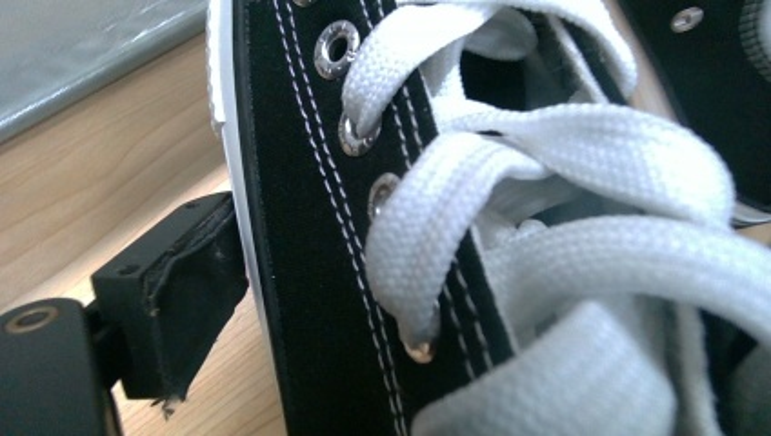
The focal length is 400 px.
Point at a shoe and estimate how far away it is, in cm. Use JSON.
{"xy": [497, 251], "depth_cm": 5.9}
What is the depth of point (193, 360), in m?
0.074
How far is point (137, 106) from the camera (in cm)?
17.1
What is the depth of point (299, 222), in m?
0.078
